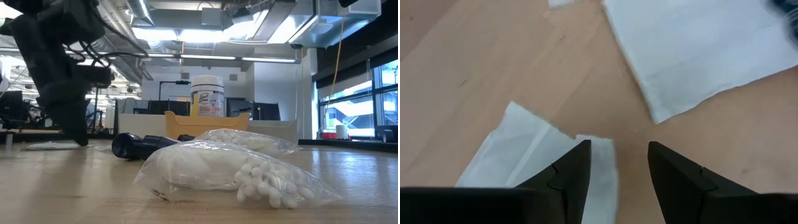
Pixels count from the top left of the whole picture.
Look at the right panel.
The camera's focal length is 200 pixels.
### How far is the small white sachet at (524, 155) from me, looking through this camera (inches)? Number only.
4.5

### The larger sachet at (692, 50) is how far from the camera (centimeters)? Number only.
11.9

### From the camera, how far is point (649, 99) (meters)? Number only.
0.117

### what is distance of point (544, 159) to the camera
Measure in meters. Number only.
0.114

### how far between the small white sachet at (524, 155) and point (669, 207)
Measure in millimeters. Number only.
80

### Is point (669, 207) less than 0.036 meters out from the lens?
no

